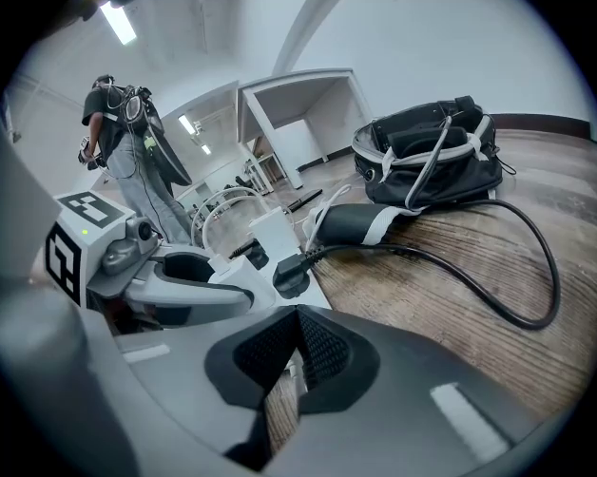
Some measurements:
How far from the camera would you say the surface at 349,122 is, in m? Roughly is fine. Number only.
1.21

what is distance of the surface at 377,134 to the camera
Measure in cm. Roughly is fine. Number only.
40

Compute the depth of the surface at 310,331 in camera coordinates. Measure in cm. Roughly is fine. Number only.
8

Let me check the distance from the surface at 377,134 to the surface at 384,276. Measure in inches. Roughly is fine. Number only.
20

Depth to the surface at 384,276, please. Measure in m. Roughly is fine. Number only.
0.14

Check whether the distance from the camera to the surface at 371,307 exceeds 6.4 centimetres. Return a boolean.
true

